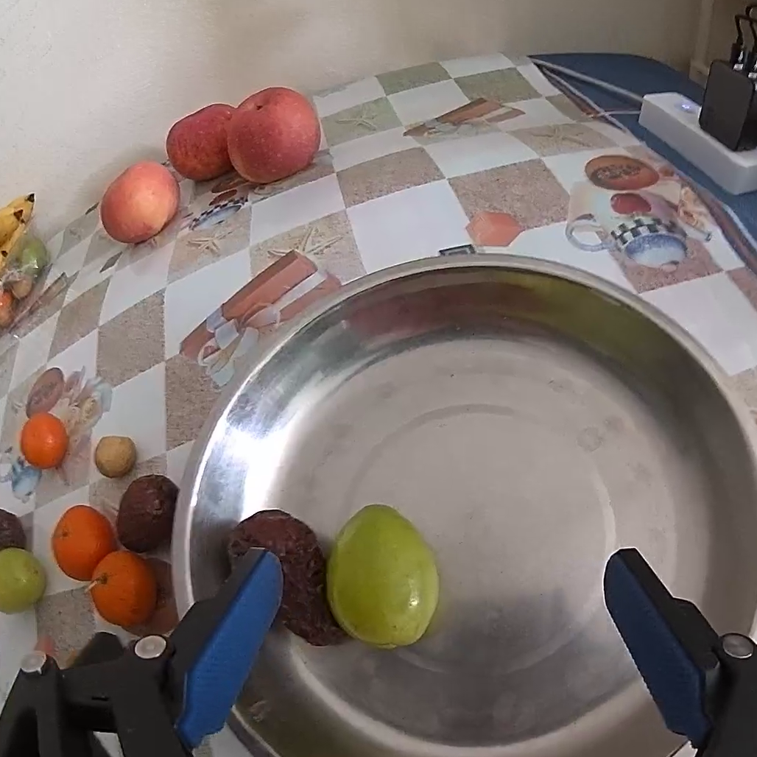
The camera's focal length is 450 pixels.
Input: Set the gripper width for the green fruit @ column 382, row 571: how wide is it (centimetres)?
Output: ~4.1 centimetres.
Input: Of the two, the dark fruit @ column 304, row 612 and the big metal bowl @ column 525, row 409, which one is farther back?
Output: The big metal bowl.
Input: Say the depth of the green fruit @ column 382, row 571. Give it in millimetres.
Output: ~147 millimetres.
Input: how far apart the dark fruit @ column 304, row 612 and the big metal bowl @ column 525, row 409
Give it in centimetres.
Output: ~12.8 centimetres.
